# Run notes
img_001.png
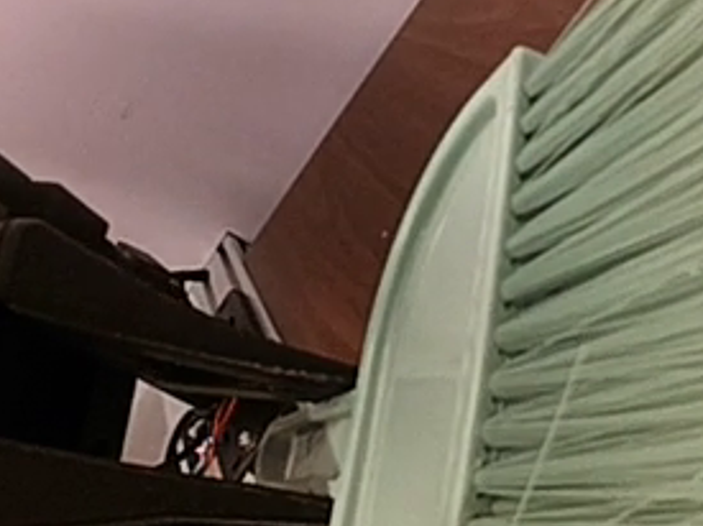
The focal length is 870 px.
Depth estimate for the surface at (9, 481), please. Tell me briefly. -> The depth is 16.1 centimetres.
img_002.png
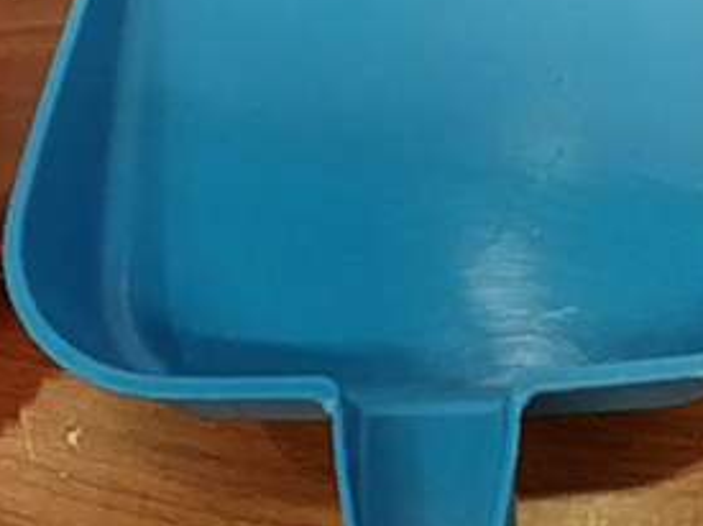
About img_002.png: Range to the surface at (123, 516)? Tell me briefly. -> The camera is 14.1 centimetres from the surface at (123, 516).
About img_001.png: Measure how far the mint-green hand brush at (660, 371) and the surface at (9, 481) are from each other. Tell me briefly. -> 13.4 centimetres or so.
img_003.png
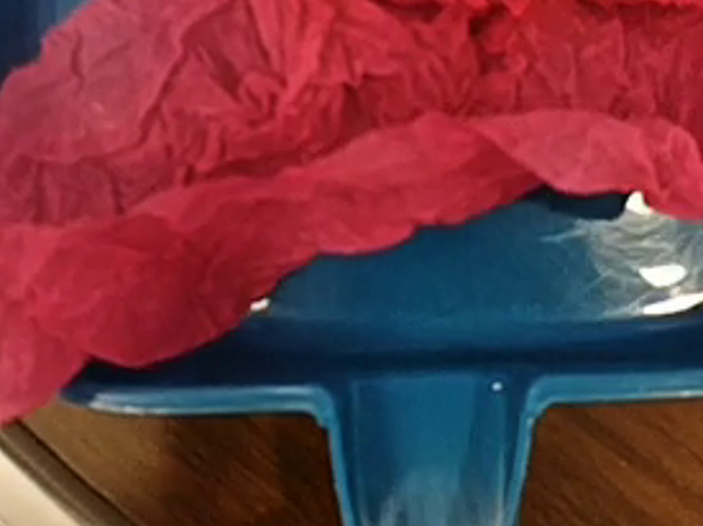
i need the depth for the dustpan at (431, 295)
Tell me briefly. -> Close to 10.4 centimetres.
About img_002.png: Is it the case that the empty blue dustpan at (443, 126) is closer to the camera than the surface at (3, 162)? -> yes
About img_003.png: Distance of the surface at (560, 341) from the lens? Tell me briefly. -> The camera is 10.2 centimetres from the surface at (560, 341).
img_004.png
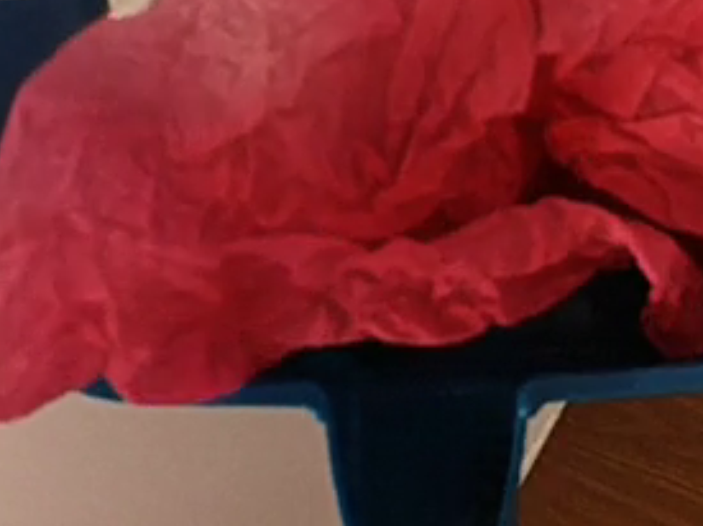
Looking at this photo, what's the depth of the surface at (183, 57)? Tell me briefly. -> Around 8.3 centimetres.
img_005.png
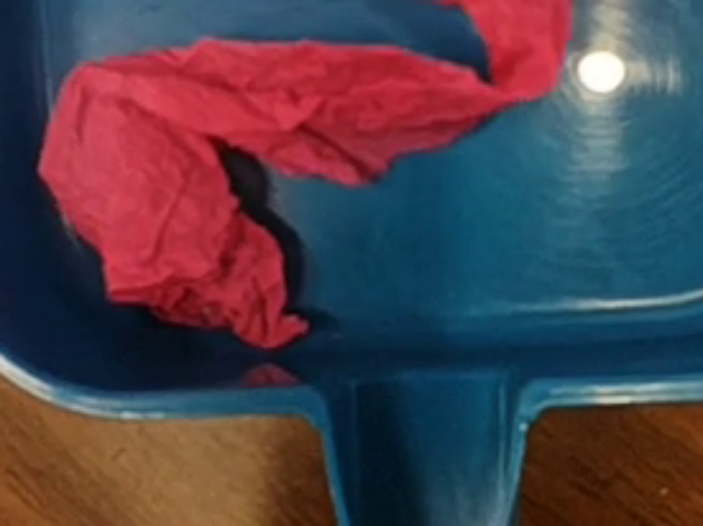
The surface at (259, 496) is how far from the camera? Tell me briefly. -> Somewhere near 11.1 centimetres.
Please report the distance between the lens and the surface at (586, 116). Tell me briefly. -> Looks like 10.1 centimetres.
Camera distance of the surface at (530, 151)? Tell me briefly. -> Depth: 10.2 centimetres.
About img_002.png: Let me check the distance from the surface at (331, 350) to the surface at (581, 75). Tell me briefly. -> It's about 6.3 centimetres.
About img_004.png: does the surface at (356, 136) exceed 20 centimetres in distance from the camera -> no
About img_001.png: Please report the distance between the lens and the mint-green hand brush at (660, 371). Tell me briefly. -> Roughly 7.2 centimetres.
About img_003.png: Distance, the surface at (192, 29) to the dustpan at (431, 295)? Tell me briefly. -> Just about 4.2 centimetres.
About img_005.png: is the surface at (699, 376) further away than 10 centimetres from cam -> no
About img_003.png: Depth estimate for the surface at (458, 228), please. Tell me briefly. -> 10.4 centimetres, roughly.
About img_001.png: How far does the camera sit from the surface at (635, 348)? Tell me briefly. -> 7.5 centimetres or so.
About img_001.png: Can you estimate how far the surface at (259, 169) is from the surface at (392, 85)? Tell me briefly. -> 17.3 centimetres or so.
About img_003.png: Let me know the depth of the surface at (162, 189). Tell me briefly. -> Close to 8.4 centimetres.
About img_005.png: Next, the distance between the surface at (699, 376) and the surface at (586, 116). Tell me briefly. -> approx 3.7 centimetres
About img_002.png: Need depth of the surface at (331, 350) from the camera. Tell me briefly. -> Close to 12.9 centimetres.
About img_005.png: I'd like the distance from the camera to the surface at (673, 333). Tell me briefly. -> 10.0 centimetres or so.
